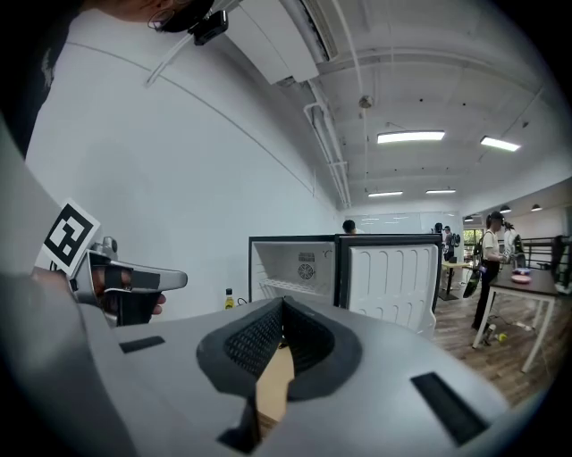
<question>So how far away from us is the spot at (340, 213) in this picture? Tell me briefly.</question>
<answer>The spot at (340, 213) is at a depth of 4.80 m.</answer>
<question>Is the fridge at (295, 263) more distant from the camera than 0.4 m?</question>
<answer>yes</answer>
